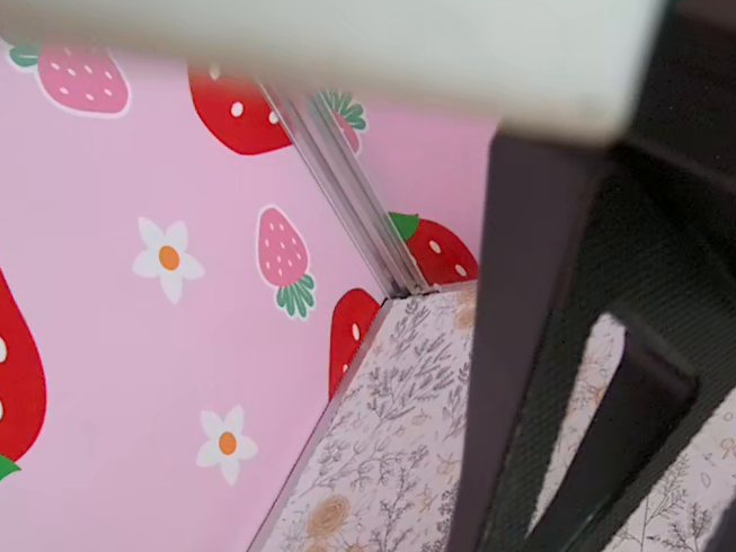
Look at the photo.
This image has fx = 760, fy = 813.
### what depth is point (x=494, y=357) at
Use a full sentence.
From the lens, point (x=494, y=357) is about 10.2 centimeters away.

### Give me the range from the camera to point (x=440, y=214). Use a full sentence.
In camera coordinates, point (x=440, y=214) has a depth of 80.3 centimeters.

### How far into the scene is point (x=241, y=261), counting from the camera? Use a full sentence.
Point (x=241, y=261) has a depth from the camera of 71.6 centimeters.

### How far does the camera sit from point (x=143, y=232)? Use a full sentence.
The depth of point (x=143, y=232) is 64.9 centimeters.

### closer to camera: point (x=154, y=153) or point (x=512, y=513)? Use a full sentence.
From the camera's viewpoint, the closer of point (x=154, y=153) and point (x=512, y=513) is point (x=512, y=513).

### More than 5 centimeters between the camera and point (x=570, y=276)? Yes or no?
Yes.

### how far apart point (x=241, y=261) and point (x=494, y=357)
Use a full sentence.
Measured point to point, point (x=241, y=261) and point (x=494, y=357) are 62.7 centimeters apart.

